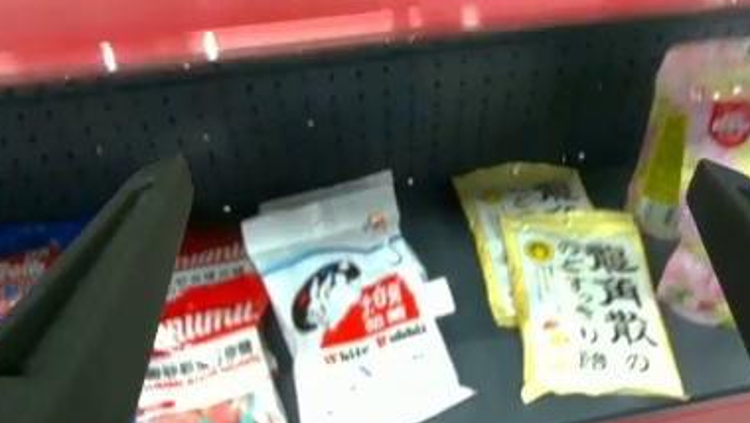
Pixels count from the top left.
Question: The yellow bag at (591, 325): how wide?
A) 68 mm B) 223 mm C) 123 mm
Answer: C) 123 mm

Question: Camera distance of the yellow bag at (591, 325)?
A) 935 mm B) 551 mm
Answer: B) 551 mm

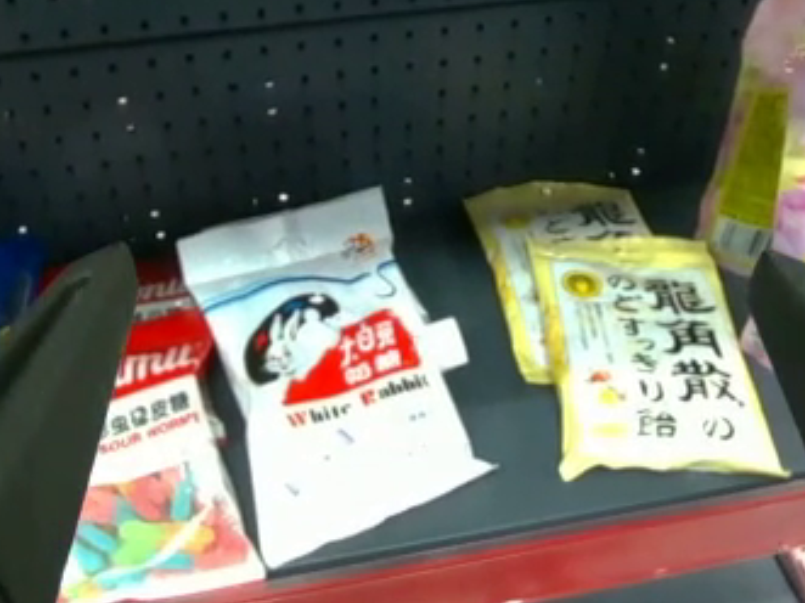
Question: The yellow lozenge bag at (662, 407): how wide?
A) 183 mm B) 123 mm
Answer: B) 123 mm

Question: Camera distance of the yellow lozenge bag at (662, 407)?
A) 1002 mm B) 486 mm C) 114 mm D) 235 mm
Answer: B) 486 mm

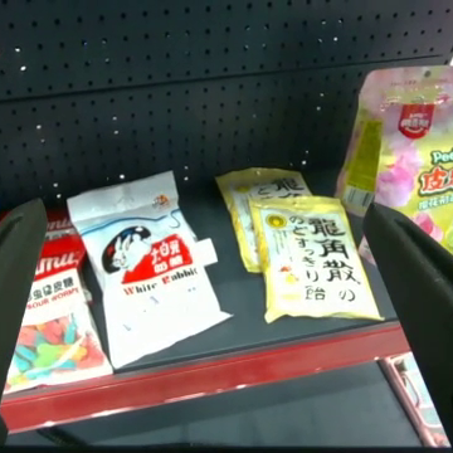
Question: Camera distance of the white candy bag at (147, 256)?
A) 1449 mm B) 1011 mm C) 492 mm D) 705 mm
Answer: C) 492 mm

